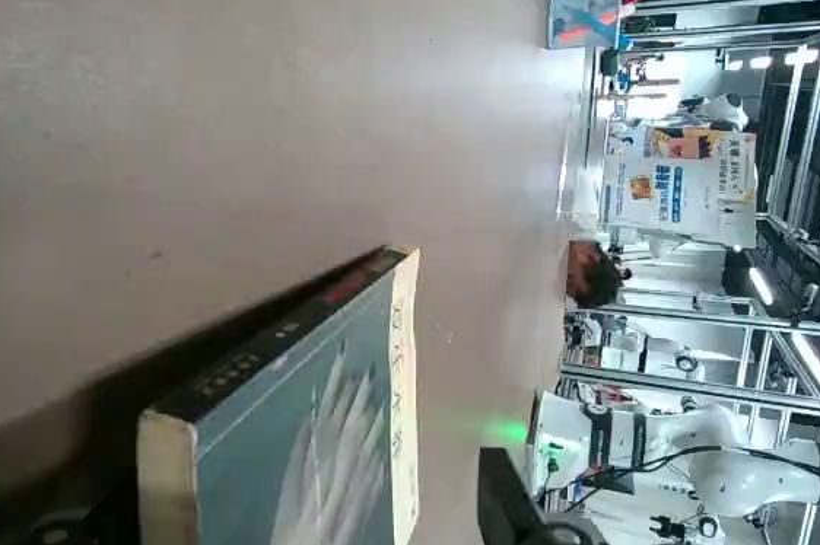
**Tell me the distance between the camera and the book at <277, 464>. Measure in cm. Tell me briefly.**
The depth is 15.2cm.

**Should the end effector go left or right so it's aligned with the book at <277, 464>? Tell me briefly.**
I'd say left.

